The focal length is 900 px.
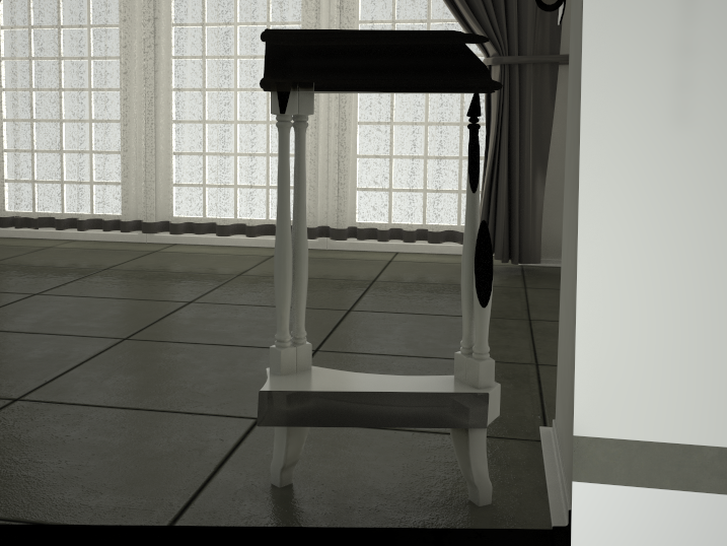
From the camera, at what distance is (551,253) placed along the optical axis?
14.0 ft

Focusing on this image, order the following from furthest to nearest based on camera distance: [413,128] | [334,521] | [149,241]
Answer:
[149,241] → [413,128] → [334,521]

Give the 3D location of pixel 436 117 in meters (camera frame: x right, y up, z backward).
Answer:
(0.34, 0.72, -4.15)

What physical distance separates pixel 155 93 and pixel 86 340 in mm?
2009

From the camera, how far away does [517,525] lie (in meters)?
1.50

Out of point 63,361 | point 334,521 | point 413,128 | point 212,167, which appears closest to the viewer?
point 334,521

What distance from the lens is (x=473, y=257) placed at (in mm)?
1511

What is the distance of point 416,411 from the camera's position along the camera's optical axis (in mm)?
1565

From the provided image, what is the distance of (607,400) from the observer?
75.2 inches

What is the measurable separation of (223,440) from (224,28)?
284cm

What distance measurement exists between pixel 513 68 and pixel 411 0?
64cm

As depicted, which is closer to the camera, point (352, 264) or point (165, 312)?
point (165, 312)

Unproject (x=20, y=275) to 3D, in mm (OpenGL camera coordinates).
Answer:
(-1452, -13, -3725)

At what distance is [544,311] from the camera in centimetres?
321

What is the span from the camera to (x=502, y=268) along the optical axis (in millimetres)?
4155

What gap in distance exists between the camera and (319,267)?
4.09m

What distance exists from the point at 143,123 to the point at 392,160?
126 cm

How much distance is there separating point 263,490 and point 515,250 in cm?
259

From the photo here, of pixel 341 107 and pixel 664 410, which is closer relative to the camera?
pixel 664 410

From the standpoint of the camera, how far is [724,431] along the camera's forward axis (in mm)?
1883

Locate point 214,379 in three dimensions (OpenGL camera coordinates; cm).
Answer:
(-38, -27, -228)

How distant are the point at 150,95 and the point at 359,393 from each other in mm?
3112

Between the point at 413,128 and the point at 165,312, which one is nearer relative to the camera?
the point at 165,312
